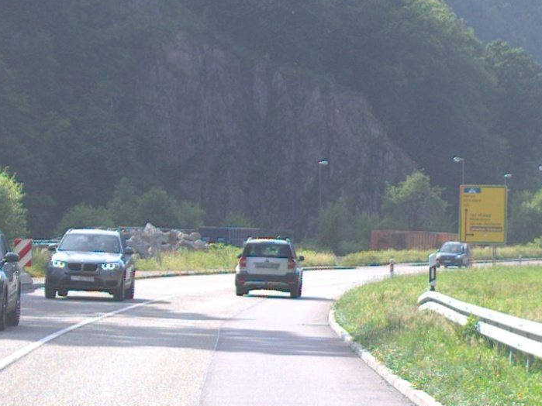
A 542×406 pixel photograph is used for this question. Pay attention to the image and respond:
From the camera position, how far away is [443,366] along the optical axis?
27595 millimetres

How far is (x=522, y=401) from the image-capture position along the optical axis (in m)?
21.7

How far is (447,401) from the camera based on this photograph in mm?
23698

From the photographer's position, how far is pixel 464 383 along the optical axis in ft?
81.4
